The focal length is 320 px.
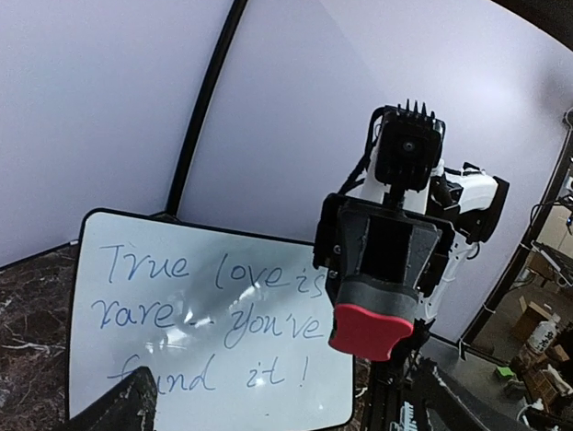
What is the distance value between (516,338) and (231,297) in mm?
3371

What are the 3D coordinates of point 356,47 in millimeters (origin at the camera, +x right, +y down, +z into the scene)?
(187, -444, 743)

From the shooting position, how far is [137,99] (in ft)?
2.177

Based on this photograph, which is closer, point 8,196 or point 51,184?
point 8,196

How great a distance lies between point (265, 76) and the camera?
84.1 centimetres

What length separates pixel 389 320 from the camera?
127 millimetres

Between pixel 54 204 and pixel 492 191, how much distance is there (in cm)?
83.7

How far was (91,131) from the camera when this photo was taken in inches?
22.65

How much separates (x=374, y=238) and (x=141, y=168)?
75.3 centimetres

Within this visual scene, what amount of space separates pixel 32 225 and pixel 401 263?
0.676 m

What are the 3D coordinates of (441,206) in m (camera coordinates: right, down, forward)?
(0.161, -0.009, 0.303)

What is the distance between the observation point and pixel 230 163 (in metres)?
0.929

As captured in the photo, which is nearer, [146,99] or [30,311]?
[30,311]

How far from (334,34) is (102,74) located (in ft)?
1.934

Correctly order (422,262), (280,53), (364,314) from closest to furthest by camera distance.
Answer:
(364,314) < (422,262) < (280,53)

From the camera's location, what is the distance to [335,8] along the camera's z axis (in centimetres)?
73.5

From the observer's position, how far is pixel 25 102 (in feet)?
1.291

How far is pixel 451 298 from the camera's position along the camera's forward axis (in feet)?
2.584

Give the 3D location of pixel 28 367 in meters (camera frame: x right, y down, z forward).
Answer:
(-0.368, 0.218, 0.307)

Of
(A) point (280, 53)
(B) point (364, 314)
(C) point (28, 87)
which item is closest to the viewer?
(B) point (364, 314)

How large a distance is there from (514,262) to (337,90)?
67.3 cm

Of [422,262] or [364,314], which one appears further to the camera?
[422,262]

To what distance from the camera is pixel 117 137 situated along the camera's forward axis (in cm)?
65.8
